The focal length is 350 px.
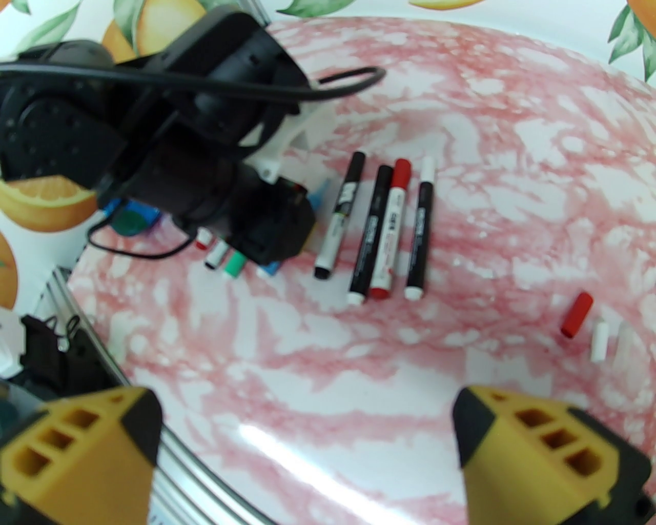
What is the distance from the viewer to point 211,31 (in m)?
0.134

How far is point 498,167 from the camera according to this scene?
0.298 m

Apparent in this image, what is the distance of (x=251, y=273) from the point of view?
1.152 ft

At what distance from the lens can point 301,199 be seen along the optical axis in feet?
0.886

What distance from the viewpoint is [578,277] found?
0.222m

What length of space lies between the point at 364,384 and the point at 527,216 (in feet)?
0.688

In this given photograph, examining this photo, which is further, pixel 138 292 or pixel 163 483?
pixel 138 292

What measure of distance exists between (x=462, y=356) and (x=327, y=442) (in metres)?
0.129

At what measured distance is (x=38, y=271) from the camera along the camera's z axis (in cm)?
51.4

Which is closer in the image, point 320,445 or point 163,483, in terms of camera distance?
point 320,445

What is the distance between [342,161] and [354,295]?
16.3 centimetres

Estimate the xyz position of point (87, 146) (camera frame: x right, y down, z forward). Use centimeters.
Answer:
(-10.4, -4.7, 13.0)

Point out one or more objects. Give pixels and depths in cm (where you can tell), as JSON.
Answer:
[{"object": "loose white cap", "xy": [599, 341]}, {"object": "loose red cap", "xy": [577, 315], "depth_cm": 20.0}]

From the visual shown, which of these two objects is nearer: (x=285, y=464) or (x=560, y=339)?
(x=560, y=339)

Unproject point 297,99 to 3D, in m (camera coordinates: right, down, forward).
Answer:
(-0.005, -0.074, 0.160)

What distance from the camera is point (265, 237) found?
0.826 ft

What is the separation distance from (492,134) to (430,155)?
7.8 centimetres

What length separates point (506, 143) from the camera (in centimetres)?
30.6
